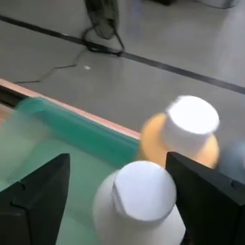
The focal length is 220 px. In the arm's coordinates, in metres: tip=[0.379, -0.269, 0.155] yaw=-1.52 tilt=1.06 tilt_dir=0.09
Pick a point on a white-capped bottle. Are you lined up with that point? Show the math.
White-capped bottle: at (141, 197)
Where the gripper would land, going straight down: (122, 237)
Gap right in the picture ≈ 0.007 m
Gap up in the picture ≈ -0.021 m, ignoring height (the point only appears above the landing spot because of the viewpoint)
Picture right, in the arm's axes = (cos(yaw), sin(yaw)) = (cos(-1.52), sin(-1.52)) = (0.051, -0.999)
Picture up, in the arm's axes = (-sin(yaw), cos(yaw)) = (0.999, 0.051)
Move = gap right × picture right + gap up × picture up = 0.007 × (0.051, -0.999) + (-0.021) × (0.999, 0.051) = (-0.021, -0.008) m
Goal = tip + move = (0.379, -0.269) + (-0.021, -0.008) = (0.358, -0.277) m
Length of the move = √((-0.021)² + (-0.008)²) = 0.022 m
Lined up (within 0.02 m)? 0.022 ≥ 0.02, so no
